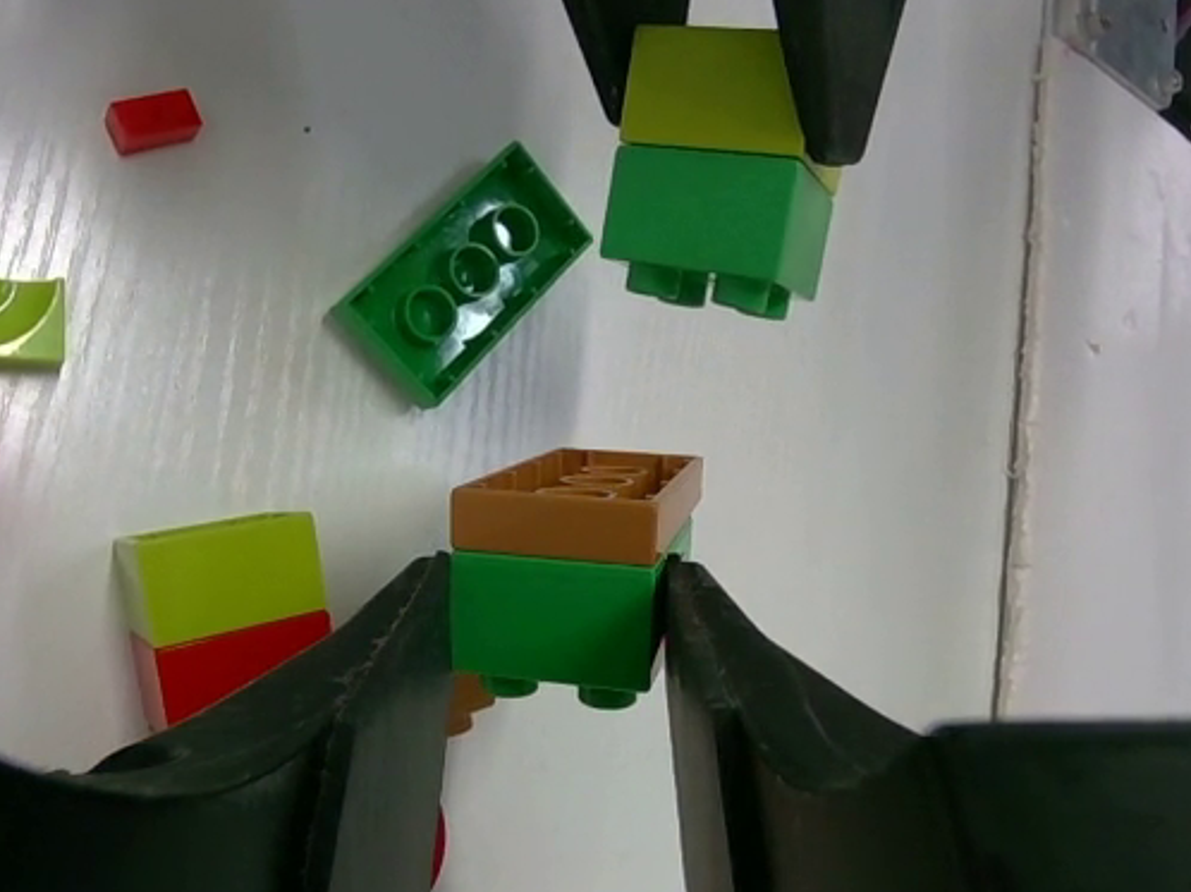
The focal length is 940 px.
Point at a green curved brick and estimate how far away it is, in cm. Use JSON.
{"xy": [15, 319], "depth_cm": 17.4}
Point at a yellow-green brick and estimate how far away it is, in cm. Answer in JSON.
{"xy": [197, 582], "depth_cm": 16.8}
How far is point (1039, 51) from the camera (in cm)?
38.2
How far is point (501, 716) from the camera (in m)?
0.235
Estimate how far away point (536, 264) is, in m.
0.237
